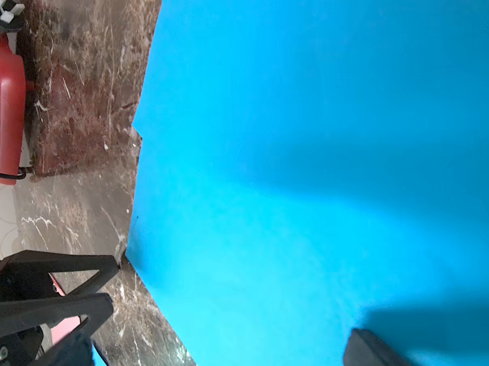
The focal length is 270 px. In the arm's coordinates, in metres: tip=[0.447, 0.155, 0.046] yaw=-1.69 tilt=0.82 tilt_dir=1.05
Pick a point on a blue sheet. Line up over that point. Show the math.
Blue sheet: pixel (370, 123)
Going straight down, the gripper lands at: (278, 302)
Offset right in the picture ~ 0.031 m
Offset up in the picture ~ 0.071 m
Picture right, in the arm's axes = (cos(yaw), sin(yaw)) = (cos(-1.69), sin(-1.69)) = (-0.119, -0.993)
Picture up, in the arm's axes = (-sin(yaw), cos(yaw)) = (0.993, -0.119)
Move = offset right * picture right + offset up * picture up = 0.031 * (-0.119, -0.993) + 0.071 * (0.993, -0.119) = (0.067, -0.039) m
New position = tip + move = (0.447, 0.155) + (0.067, -0.039) = (0.514, 0.116) m
Distance to move = sqrt(0.067**2 + (-0.039)**2) = 0.078 m
Lined up to begin with (within 0.02 m)? 0.078 >= 0.02, so no
